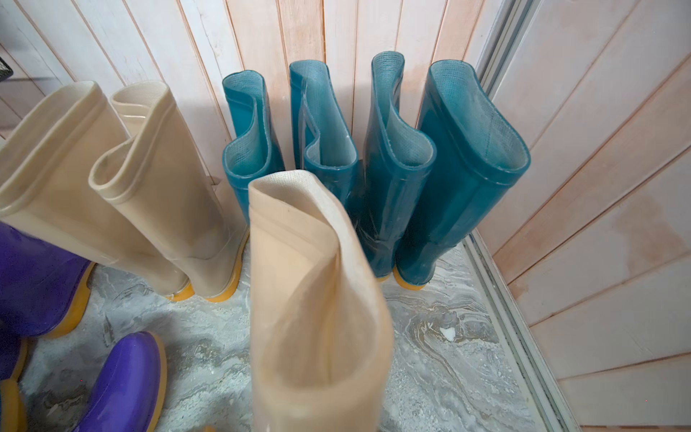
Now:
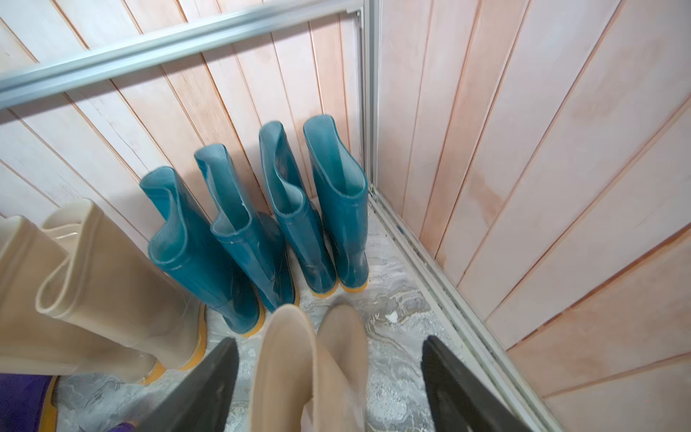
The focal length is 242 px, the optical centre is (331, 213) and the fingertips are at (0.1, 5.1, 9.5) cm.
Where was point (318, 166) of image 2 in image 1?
[448, 121]
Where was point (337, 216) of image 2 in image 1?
[456, 192]
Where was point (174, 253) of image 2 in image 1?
[250, 170]
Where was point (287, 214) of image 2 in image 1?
[408, 166]
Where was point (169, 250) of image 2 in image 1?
[242, 165]
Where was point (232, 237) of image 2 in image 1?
[328, 171]
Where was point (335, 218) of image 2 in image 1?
[448, 195]
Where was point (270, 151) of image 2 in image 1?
[389, 86]
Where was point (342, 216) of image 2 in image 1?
[466, 194]
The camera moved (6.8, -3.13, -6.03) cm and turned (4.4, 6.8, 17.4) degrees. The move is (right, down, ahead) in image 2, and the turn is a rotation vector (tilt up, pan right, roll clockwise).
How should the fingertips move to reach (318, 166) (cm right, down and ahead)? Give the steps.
In image 1: (448, 121)
Lens distortion: small
Without the rotation = (448, 121) rotated by (-4.4, -6.8, -17.4) degrees = (385, 121)
Parallax in x = 385 − 318 = 67 px
Pixels from centre = 385 − 331 = 54 px
Depth = (focal length × move right − pixels from centre × move ahead) ÷ parallax = (242 × 6.8 − 54 × (-6.03)) ÷ 67 = (1645.6 − (-325.62)) ÷ 67 = 1971.22 ÷ 67 = 29.4 cm
Right of the camera ≈ -1.6 cm
Down from the camera ≈ -5.3 cm
Offset = (right, down, depth) − fingertips = (-1.6, -5.3, 29.4) − (0.1, 5.1, 9.5) = (-1.7, -10.4, 19.9) cm
Is that point where the fingertips would close? no
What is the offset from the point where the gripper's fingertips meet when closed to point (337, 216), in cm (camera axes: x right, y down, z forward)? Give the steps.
In image 1: (456, 192)
Lens distortion: small
Without the rotation = (456, 192) rotated by (-4.4, -6.8, -17.4) degrees = (413, 181)
Parallax in x = 413 − 337 = 76 px
Pixels from centre = 413 − 331 = 82 px
Depth = (focal length × move right − pixels from centre × move ahead) ÷ parallax = (242 × 6.8 − 82 × (-6.03)) ÷ 76 = (1645.6 − (-494.46)) ÷ 76 = 2140.06 ÷ 76 = 28.2 cm
Right of the camera = (x − centre x) × depth ÷ focal length = (337 − 331) × 28.2 ÷ 242 = 0.7 cm
Down from the camera = (y − centre y) × depth ÷ focal length = (216 − 213) × 28.2 ÷ 242 = 0.3 cm
Offset = (right, down, depth) − fingertips = (0.7, 0.3, 28.2) − (0.1, 5.1, 9.5) = (0.6, -4.8, 18.7) cm
Is that point where the fingertips would close? no
